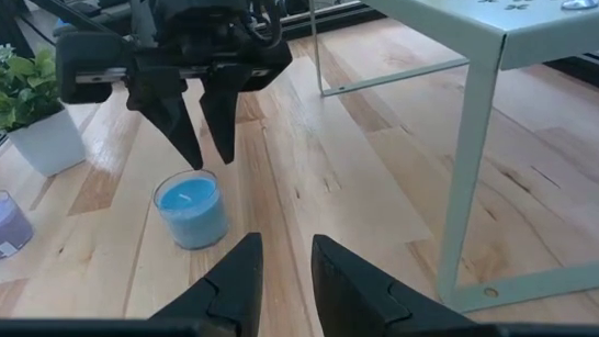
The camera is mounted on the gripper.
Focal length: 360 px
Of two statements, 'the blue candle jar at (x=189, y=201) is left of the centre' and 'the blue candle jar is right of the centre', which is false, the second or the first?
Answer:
The second.
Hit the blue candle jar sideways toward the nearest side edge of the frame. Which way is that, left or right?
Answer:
Left.
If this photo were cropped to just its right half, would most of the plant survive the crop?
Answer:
No.
